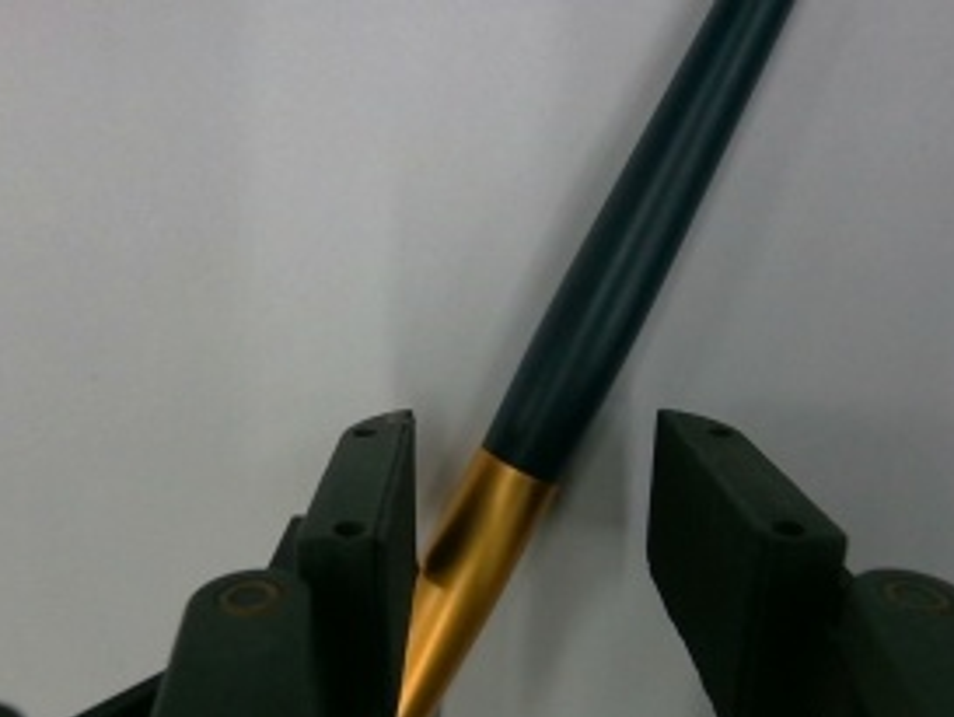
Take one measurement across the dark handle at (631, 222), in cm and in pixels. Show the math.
Actual size ≈ 1.2 cm
Endpoints: (603, 208), (681, 247)
Size in pixels = sqrt((681 - 603)^2 + (247 - 208)^2) = 87 px
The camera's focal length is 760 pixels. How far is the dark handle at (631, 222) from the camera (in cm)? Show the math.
Depth = focal length * actual size / size in pixels = 760 * 1.2 / 87 = 10.5 cm
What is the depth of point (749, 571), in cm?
6.9
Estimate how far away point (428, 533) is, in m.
0.115
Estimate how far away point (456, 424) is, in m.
0.114
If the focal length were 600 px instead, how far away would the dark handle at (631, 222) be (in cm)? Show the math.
Depth = focal length * actual size / size in pixels = 600 * 1.2 / 87 = 8.3 cm
